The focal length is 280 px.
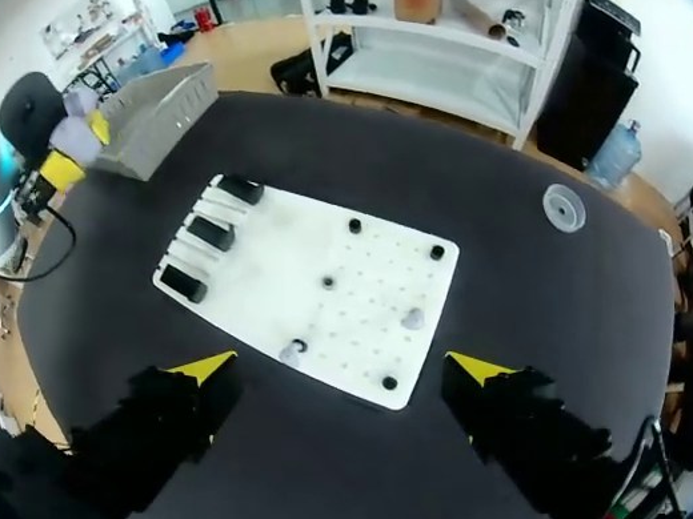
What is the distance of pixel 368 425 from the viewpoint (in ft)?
0.67

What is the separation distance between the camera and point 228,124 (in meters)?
0.38

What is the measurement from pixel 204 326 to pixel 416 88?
151.3 cm

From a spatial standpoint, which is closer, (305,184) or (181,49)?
(305,184)

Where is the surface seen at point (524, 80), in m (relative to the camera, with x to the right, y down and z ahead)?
(1.076, -1.094, 1.197)

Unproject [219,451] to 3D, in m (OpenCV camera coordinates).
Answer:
(-0.121, 0.182, 0.201)

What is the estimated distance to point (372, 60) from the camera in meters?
1.43

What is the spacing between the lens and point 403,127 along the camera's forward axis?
13.12 inches

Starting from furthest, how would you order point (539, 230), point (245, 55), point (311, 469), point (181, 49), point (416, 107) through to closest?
1. point (181, 49)
2. point (245, 55)
3. point (416, 107)
4. point (539, 230)
5. point (311, 469)

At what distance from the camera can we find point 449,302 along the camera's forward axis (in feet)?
0.79

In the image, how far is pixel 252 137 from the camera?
1.168ft

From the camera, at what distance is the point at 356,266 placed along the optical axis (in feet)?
0.84

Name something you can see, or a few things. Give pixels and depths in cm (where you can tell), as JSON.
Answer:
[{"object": "grey box", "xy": [160, 109], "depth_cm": 31.4}, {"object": "small clear round dish", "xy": [563, 206]}, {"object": "board", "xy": [380, 249], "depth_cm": 25.9}]

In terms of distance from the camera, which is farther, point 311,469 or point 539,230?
point 539,230

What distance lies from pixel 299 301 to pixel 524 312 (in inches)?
8.35

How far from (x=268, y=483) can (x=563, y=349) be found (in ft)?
1.00

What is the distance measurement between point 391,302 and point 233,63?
2.71 metres

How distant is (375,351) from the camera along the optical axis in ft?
0.73
